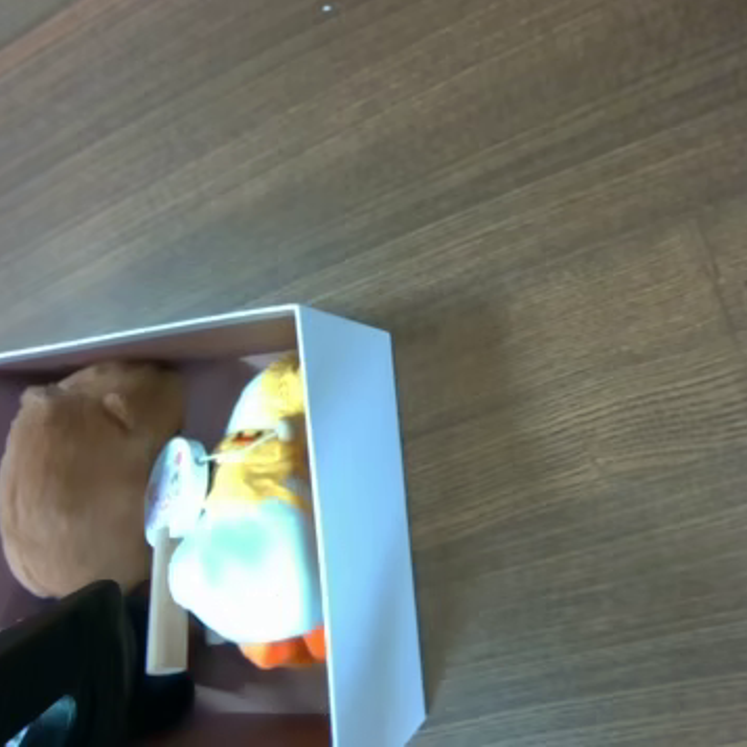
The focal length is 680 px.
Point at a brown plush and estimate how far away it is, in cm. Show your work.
Position in the image: (95, 425)
Edge pixels: (3, 460), (142, 490)
Size in the image = √((142 − 3)² + (490 − 460)²) = 142 px
Actual size ≈ 6.4 cm
Distance from the camera = focal length × actual size / size in the image = 680 × 6.4 / 142 = 30.6 cm
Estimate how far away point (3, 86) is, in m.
0.430
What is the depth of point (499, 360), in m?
0.330
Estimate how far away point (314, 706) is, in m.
0.342
